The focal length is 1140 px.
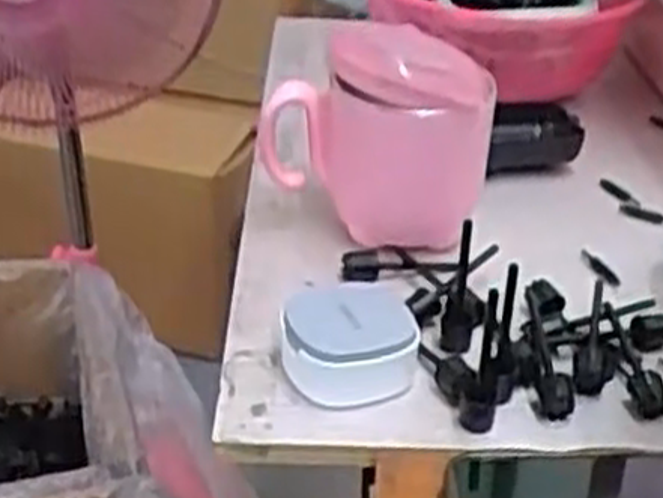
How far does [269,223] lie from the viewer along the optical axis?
60.0 centimetres

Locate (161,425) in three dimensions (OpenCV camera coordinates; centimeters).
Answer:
(-15.5, 16.1, 104.7)

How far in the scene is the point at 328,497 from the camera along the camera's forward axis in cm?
135.3

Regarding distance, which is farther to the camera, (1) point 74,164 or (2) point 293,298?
(1) point 74,164

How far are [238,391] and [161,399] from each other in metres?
0.634

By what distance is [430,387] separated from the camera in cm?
47.7

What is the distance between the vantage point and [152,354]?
3.640 ft

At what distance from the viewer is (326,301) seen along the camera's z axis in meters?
0.490

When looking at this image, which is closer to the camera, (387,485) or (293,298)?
(387,485)

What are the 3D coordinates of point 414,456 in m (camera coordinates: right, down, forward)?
(0.032, 0.080, 0.435)

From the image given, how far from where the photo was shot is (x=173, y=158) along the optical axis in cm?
162.9

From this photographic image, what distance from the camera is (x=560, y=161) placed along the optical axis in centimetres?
64.1

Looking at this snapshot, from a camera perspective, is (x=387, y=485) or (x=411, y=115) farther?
(x=411, y=115)

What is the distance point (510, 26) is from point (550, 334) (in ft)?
0.765

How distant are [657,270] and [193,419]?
57.5 cm

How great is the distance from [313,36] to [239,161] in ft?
2.444

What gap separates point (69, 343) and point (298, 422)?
63.0 centimetres

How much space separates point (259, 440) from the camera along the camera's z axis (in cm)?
44.7

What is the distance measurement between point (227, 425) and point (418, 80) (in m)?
0.179

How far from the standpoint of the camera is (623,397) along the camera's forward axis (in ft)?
1.567

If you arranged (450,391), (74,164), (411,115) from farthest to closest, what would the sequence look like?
(74,164) → (411,115) → (450,391)

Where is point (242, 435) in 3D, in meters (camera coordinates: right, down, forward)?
(-0.035, 0.073, 0.448)

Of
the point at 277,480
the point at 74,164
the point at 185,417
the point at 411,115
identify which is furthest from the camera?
the point at 277,480
